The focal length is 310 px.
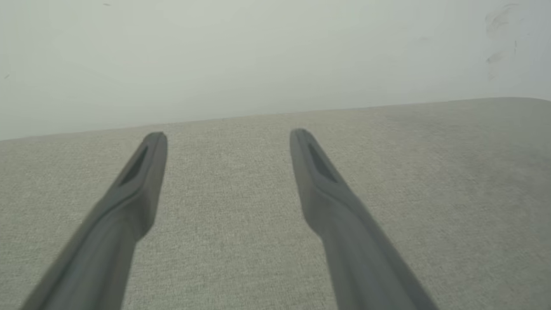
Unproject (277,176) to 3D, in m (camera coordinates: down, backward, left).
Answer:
(0.023, -0.345, -0.001)

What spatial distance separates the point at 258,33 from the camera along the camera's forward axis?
59.5 cm

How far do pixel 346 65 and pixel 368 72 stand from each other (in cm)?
6.0

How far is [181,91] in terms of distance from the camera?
0.618 m

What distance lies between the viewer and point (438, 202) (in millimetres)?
323

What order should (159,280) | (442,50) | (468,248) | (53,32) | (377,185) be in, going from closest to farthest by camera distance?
(159,280) → (468,248) → (377,185) → (53,32) → (442,50)

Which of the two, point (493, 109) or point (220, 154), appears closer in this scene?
point (220, 154)

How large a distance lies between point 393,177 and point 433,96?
52.8 cm

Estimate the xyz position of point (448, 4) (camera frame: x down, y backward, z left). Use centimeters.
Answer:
(-32.4, -66.6, -37.2)

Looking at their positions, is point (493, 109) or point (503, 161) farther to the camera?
point (493, 109)

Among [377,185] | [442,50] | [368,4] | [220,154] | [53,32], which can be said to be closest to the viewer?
[377,185]

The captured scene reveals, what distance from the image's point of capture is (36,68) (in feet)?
1.714

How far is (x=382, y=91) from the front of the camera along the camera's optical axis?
0.741 meters

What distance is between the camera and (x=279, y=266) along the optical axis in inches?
9.99

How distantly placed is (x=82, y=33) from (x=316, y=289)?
1.856 ft

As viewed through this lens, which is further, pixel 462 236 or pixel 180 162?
pixel 180 162

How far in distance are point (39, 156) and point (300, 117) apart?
1.208 ft

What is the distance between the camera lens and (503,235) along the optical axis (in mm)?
292

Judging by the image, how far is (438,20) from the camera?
2.236ft

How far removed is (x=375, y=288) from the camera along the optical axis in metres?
0.063

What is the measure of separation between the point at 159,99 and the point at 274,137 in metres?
0.317

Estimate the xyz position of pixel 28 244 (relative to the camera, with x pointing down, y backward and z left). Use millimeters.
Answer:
(79, -253, 213)

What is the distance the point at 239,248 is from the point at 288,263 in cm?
4.1
